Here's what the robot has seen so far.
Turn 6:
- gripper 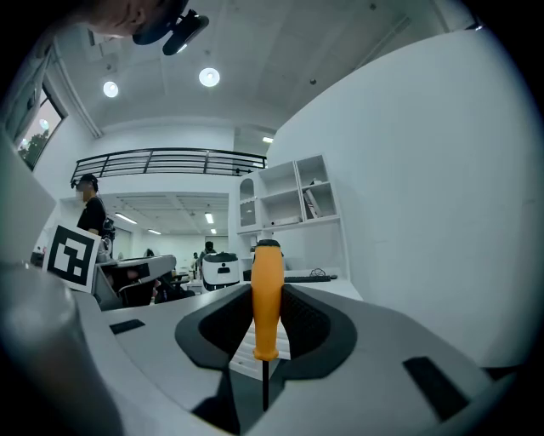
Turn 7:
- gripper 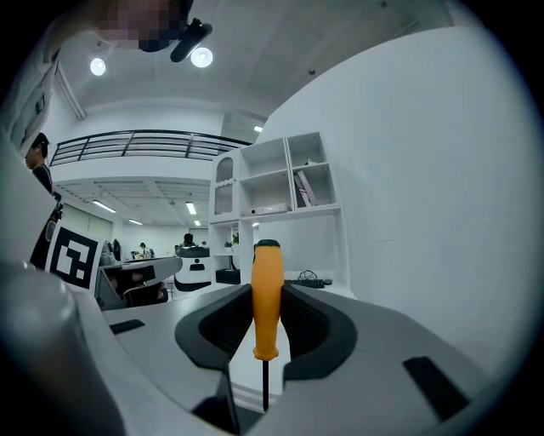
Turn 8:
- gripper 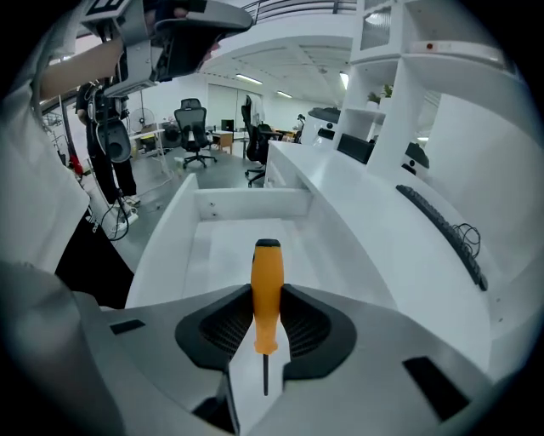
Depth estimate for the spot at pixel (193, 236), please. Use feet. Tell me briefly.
Close to 0.8 ft.
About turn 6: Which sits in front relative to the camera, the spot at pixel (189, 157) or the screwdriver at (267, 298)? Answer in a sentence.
The screwdriver at (267, 298) is nearer.
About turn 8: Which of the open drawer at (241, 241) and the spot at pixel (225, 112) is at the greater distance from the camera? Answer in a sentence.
The spot at pixel (225, 112) lies farther out.
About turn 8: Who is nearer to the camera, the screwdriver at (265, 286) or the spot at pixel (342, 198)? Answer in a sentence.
It's the screwdriver at (265, 286).
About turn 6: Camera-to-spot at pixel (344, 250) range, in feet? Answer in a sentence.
That's 3.0 ft.
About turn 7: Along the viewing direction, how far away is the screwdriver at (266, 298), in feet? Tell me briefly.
0.3 ft from the camera.
